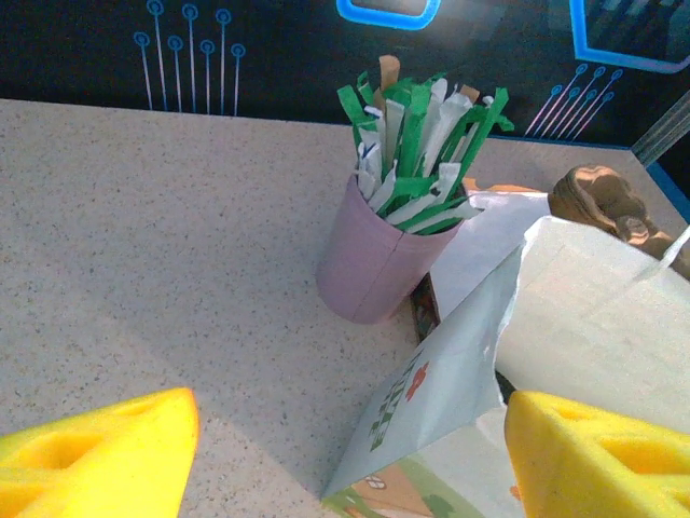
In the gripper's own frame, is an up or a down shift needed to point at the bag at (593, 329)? Move the gripper down.
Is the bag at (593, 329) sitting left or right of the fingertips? The answer is right.
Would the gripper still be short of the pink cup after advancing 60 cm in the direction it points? no
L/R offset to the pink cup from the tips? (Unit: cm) Looks like 2 cm right.
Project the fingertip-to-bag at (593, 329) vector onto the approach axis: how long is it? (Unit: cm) Something like 13 cm.
